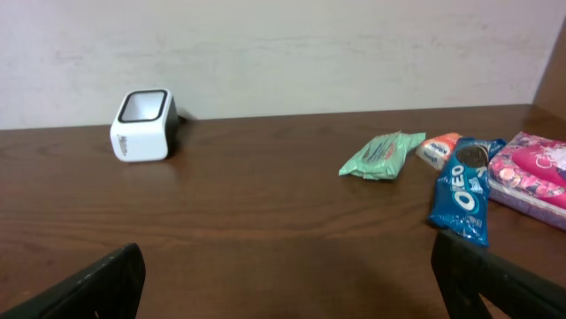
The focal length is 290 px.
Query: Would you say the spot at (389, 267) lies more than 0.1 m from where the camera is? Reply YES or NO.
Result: YES
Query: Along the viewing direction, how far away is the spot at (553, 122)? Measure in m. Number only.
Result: 0.532
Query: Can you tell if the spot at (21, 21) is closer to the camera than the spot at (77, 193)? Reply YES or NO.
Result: NO
